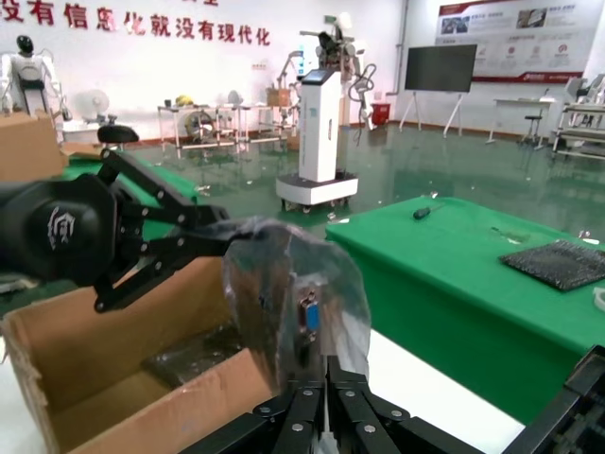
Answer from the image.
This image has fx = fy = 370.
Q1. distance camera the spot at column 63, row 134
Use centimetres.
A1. Maybe 382.0 centimetres.

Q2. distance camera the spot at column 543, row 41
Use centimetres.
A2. Maybe 575.7 centimetres.

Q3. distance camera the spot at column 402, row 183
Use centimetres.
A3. Maybe 418.0 centimetres.

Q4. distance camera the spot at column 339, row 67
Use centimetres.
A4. Maybe 309.2 centimetres.

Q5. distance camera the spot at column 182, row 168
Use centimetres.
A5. Maybe 466.8 centimetres.

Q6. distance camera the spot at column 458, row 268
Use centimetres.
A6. Maybe 91.2 centimetres.

